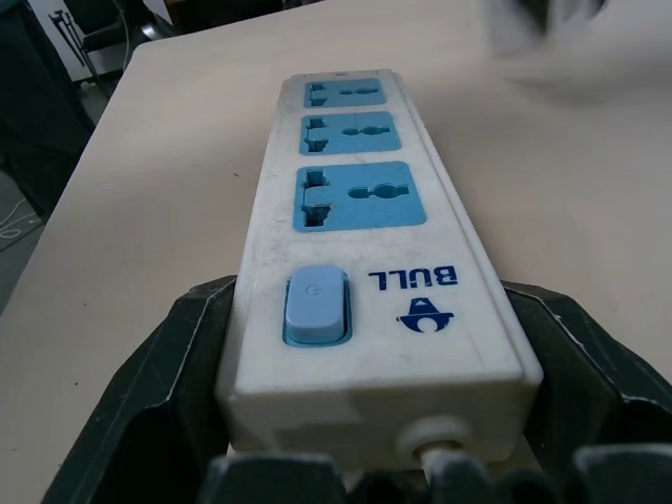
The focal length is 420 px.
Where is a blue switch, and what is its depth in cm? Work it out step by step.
Position in the image: (316, 309)
Edge pixels: (286, 306), (348, 306)
Size in the image = 348 - 286 = 62 px
Physical size ≈ 1.1 cm
Distance = focal length * physical size / size in the image = 420 * 1.1 / 62 = 7.5 cm
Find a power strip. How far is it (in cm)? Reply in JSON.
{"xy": [376, 347], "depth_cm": 6.8}
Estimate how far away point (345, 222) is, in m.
0.097
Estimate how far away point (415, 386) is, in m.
0.063
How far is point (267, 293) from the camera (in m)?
0.080
